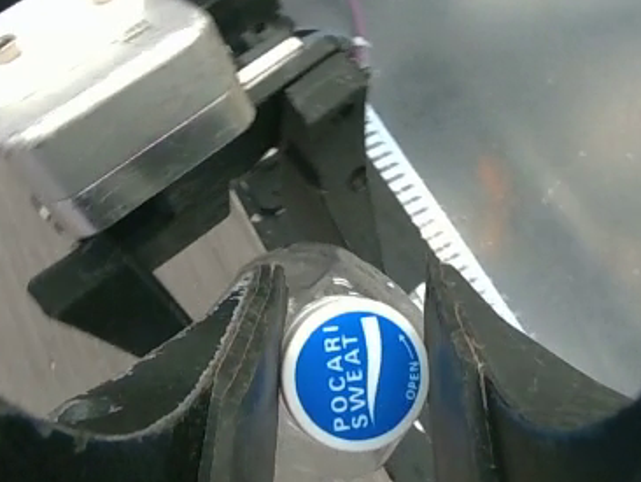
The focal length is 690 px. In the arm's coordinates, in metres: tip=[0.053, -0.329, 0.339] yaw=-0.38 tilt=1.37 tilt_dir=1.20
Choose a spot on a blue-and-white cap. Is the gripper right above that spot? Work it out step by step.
Blue-and-white cap: pixel (356, 358)
Going straight down, the gripper lands at: (371, 464)
Gap right in the image: about 0.002 m
Gap up in the image: about -0.027 m (measured in the arm's xy plane; from this camera angle, the point appears above the landing spot)
Image right, in the arm's axes = (cos(yaw), sin(yaw)) = (cos(-0.38), sin(-0.38)) = (0.929, -0.371)
Image up, in the arm's axes = (-sin(yaw), cos(yaw)) = (0.371, 0.929)
Move = gap right * image right + gap up * image up = 0.002 * (0.929, -0.371) + (-0.027) * (0.371, 0.929) = (-0.008, -0.026) m
Target = tip + move = (0.053, -0.329) + (-0.008, -0.026) = (0.045, -0.355) m
Distance to move = sqrt((-0.008)^2 + (-0.026)^2) = 0.027 m
Lined up (within 0.02 m)? 0.027 >= 0.02, so no
